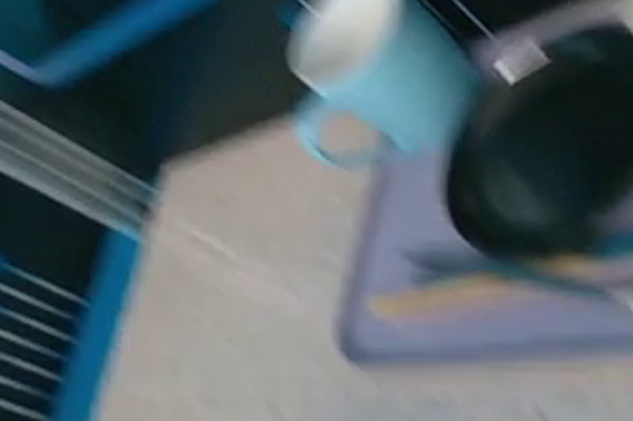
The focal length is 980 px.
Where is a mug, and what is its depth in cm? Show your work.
Position in the image: (381, 63)
Endpoints: (303, 15), (433, 146)
Apparent size = √((433 - 303)² + (146 - 15)²) = 185 px
Real size ≈ 11.8 cm
Distance from the camera = focal length · real size / apparent size = 980 · 11.8 / 185 = 62.5 cm
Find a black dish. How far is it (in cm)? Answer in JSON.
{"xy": [559, 141], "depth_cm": 56.5}
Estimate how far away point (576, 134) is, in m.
0.558
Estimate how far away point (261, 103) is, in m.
0.787
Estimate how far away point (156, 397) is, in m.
0.743
